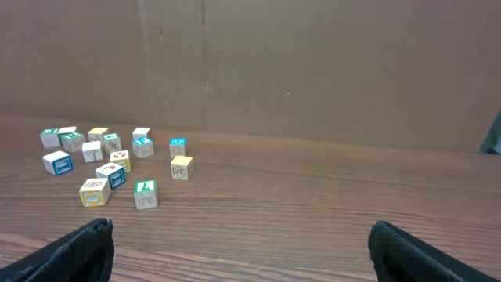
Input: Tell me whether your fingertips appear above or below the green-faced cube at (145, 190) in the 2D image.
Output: The fingertips appear below the green-faced cube at (145, 190) in the 2D image.
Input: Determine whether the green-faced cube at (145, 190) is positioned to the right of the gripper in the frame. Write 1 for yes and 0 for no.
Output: 0
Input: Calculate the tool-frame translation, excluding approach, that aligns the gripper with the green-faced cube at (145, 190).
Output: You'd move 15.1 cm left and 14.8 cm down.
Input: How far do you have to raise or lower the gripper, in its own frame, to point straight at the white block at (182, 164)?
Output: It's 14.9 cm down.
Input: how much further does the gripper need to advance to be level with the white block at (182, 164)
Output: The white block at (182, 164) is 31.0 cm ahead.
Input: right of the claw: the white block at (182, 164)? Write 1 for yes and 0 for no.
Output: 0
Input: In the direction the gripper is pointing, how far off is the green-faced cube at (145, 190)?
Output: The green-faced cube at (145, 190): 23.1 cm.
